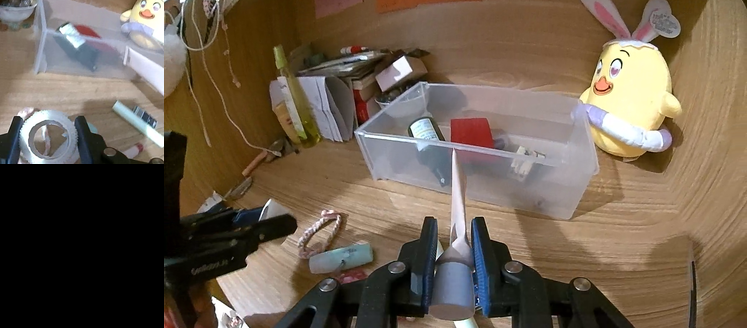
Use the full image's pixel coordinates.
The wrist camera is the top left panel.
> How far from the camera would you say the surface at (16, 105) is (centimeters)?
19.4cm, roughly.
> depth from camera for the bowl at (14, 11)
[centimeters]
Somewhere near 28.0cm.
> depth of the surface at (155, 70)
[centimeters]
Somewhere near 20.9cm.
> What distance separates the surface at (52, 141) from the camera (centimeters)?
Roughly 17.9cm from the viewpoint.
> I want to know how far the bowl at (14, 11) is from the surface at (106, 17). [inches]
Straight line: 8.4in.
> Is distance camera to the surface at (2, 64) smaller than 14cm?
no
